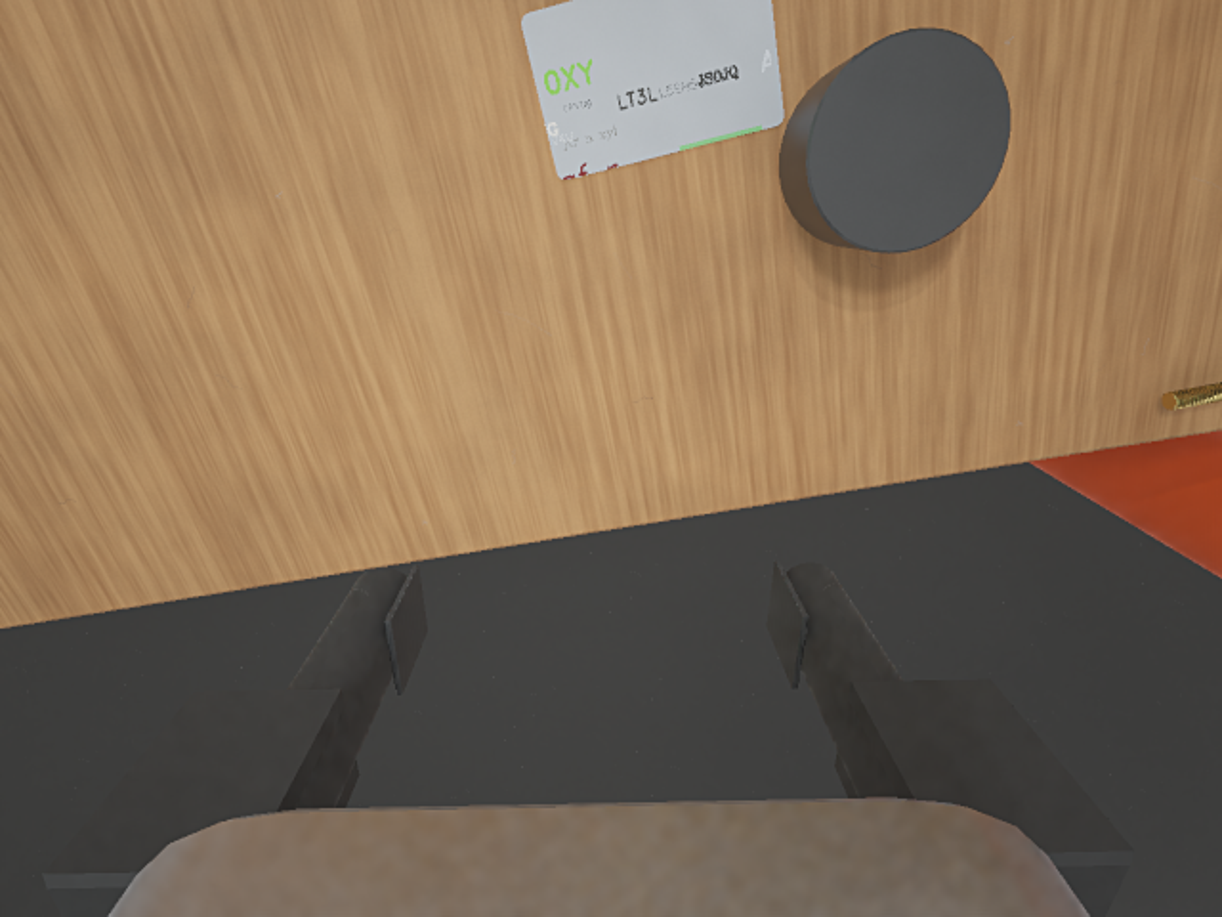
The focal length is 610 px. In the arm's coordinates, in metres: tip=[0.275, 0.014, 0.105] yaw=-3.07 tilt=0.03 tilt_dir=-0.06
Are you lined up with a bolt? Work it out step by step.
Bolt: at (1192, 396)
Going straight down, the gripper lands at: (605, 409)
Offset right in the image ~ 0.245 m
Offset up in the image ~ 0.009 m
Image right, in the arm's axes = (cos(yaw), sin(yaw)) = (cos(-3.07), sin(-3.07)) = (-0.997, -0.072)
Image up, in the arm's axes = (-sin(yaw), cos(yaw)) = (0.072, -0.997)
Move = offset right * image right + offset up * image up = 0.245 * (-0.997, -0.072) + 0.009 * (0.072, -0.997) = (-0.244, -0.027) m
Target = tip + move = (0.275, 0.014) + (-0.244, -0.027) = (0.031, -0.013) m
Distance to move = sqrt((-0.244)**2 + (-0.027)**2) = 0.245 m
Lined up (within 0.02 m)? 0.245 >= 0.02, so no
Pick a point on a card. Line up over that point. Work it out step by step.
Card: at (650, 77)
Going straight down, the gripper lands at: (605, 409)
Offset right in the image ~ 0.017 m
Offset up in the image ~ 0.125 m
Image right, in the arm's axes = (cos(yaw), sin(yaw)) = (cos(-3.07), sin(-3.07)) = (-0.997, -0.072)
Image up, in the arm's axes = (-sin(yaw), cos(yaw)) = (0.072, -0.997)
Move = offset right * image right + offset up * image up = 0.017 * (-0.997, -0.072) + 0.125 * (0.072, -0.997) = (-0.008, -0.126) m
Target = tip + move = (0.275, 0.014) + (-0.008, -0.126) = (0.267, -0.112) m
Distance to move = sqrt((-0.008)**2 + (-0.126)**2) = 0.126 m
Lined up before the move (within 0.02 m)? 0.126 >= 0.02, so no
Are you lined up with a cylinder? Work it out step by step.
Cylinder: at (896, 142)
Going straight down, the gripper lands at: (605, 409)
Offset right in the image ~ 0.094 m
Offset up in the image ~ 0.102 m
Image right, in the arm's axes = (cos(yaw), sin(yaw)) = (cos(-3.07), sin(-3.07)) = (-0.997, -0.072)
Image up, in the arm's axes = (-sin(yaw), cos(yaw)) = (0.072, -0.997)
Move = offset right * image right + offset up * image up = 0.094 * (-0.997, -0.072) + 0.102 * (0.072, -0.997) = (-0.086, -0.108) m
Target = tip + move = (0.275, 0.014) + (-0.086, -0.108) = (0.189, -0.094) m
Distance to move = sqrt((-0.086)**2 + (-0.108)**2) = 0.138 m
Lined up (within 0.02 m)? 0.138 >= 0.02, so no
